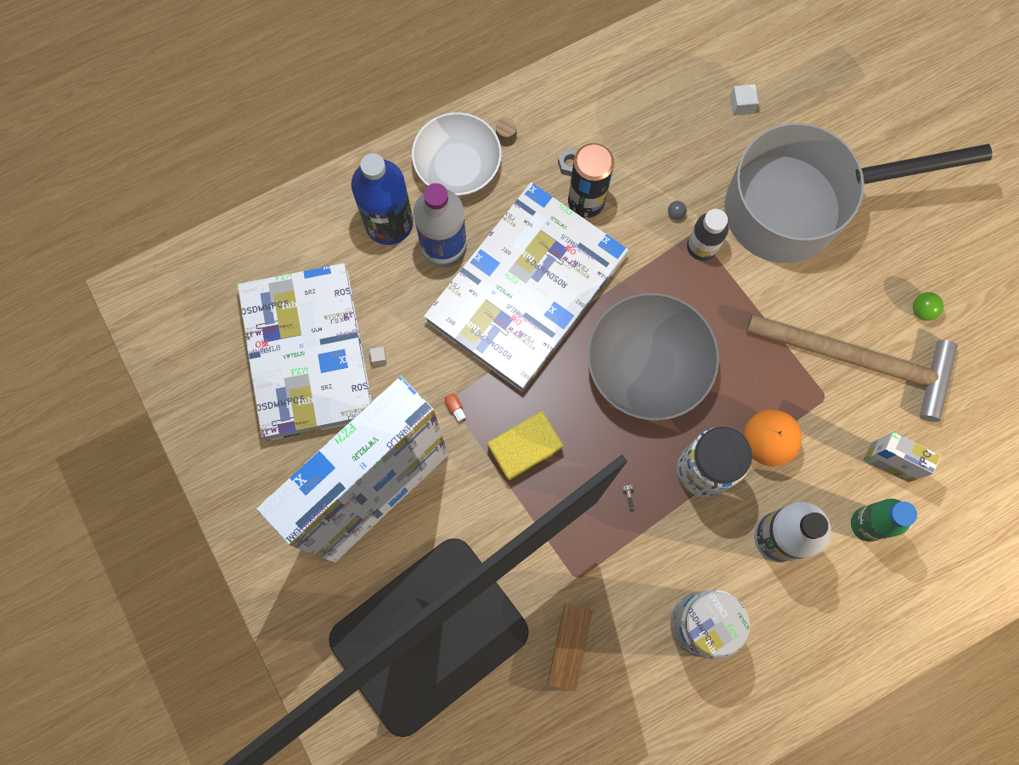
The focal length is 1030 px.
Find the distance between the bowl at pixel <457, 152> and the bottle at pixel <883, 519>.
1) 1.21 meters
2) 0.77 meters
2

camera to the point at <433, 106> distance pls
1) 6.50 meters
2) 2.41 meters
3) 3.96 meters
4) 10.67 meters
2

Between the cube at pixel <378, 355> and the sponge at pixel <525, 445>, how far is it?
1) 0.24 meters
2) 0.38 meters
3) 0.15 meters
1

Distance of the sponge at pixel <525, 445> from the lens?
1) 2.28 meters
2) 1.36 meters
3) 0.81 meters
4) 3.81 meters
2

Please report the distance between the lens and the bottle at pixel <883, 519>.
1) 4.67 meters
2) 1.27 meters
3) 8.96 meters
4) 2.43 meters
2

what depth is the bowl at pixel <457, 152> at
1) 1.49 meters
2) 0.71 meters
1

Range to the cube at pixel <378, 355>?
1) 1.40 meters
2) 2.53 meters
1

